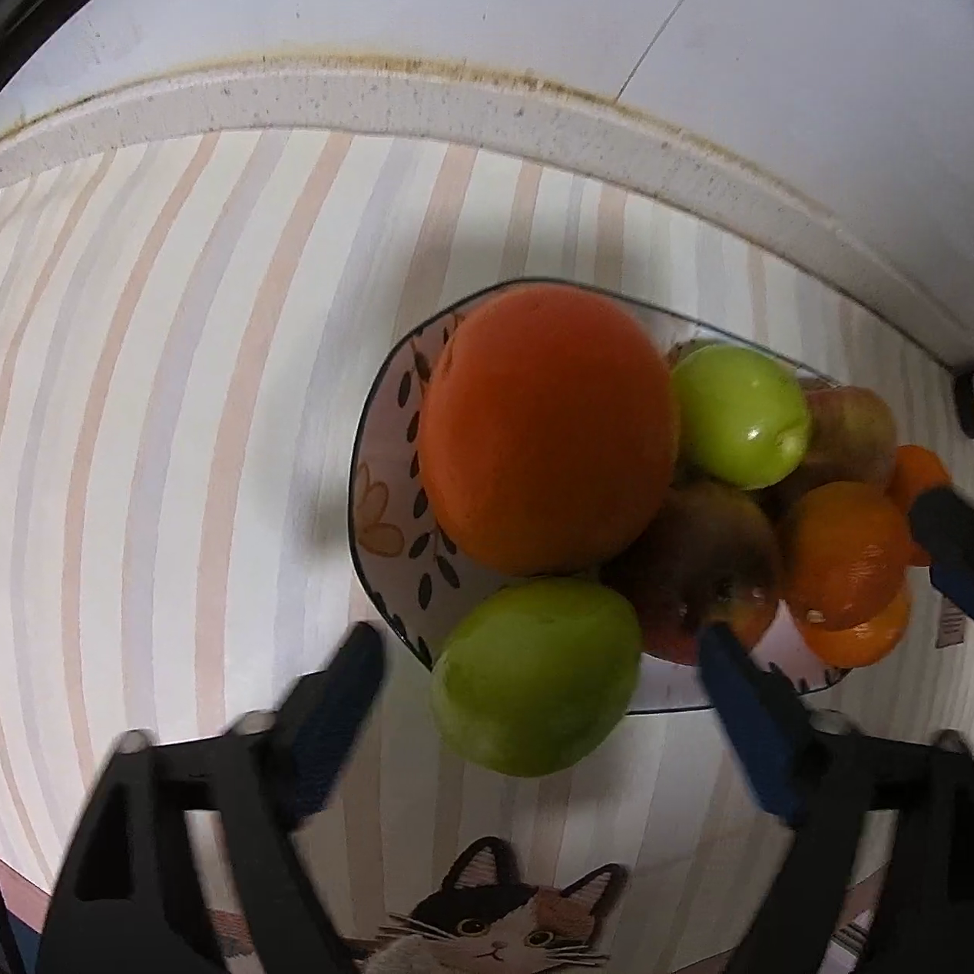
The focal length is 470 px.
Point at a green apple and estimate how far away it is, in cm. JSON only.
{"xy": [538, 674], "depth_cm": 10.5}
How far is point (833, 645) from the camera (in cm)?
17.3
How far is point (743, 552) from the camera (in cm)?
13.5
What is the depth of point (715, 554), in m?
0.13
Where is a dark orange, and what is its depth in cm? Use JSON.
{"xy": [546, 435], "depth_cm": 10.6}
